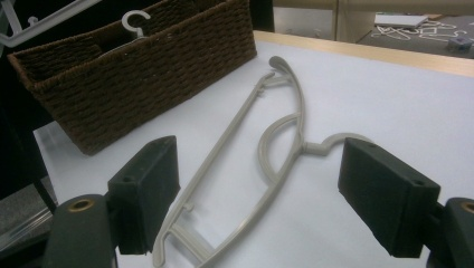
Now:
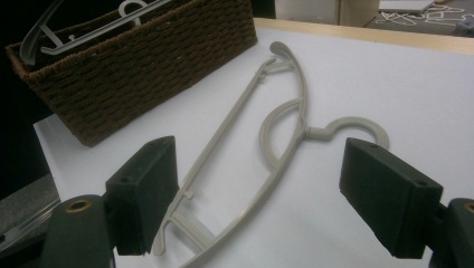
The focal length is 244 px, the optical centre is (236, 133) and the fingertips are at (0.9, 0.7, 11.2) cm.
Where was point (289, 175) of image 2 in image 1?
[287, 188]
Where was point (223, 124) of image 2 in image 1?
[222, 137]
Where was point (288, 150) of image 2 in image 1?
[286, 164]
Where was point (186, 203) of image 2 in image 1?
[185, 215]
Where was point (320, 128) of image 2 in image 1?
[316, 144]
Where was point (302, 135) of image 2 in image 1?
[299, 150]
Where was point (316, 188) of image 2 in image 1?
[314, 202]
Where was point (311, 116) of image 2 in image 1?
[308, 131]
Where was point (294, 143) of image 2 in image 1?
[292, 157]
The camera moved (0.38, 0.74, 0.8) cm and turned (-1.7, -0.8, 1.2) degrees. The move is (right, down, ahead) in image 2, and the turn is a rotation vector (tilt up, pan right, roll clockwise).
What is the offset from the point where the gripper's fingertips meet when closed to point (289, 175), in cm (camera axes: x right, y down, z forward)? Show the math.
In image 1: (287, 188)
Lens distortion: small
With the camera's turn undone = (287, 188) rotated by (1.7, 0.8, -1.2) degrees = (291, 179)
Parallax in y = 179 - 175 = 4 px, too small to triangulate
Depth ≈ 25.1 cm
Right of the camera = (x - centre x) * depth / focal length = (289 - 236) * 25.1 / 244 = 5.5 cm
Down from the camera = (y - centre y) * depth / focal length = (175 - 133) * 25.1 / 244 = 4.3 cm
From the fingertips = (right, down, depth) - fingertips = (5.5, 4.3, 25.1) - (0.9, 0.7, 11.2) = (4.6, 3.6, 13.9) cm
Between the fingers? no
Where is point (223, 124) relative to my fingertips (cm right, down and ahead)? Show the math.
In image 1: (222, 137)
Lens distortion: small
With the camera's turn undone = (222, 137) rotated by (1.7, 0.8, -1.2) degrees = (225, 130)
Parallax in y = 130 - 124 = 6 px, too small to triangulate
Depth ≈ 32.7 cm
Right of the camera = (x - centre x) * depth / focal length = (223 - 236) * 32.7 / 244 = -1.7 cm
Down from the camera = (y - centre y) * depth / focal length = (124 - 133) * 32.7 / 244 = -1.2 cm
From the fingertips = (right, down, depth) - fingertips = (-1.7, -1.2, 32.7) - (0.9, 0.7, 11.2) = (-2.6, -1.9, 21.5) cm
Between the fingers? no
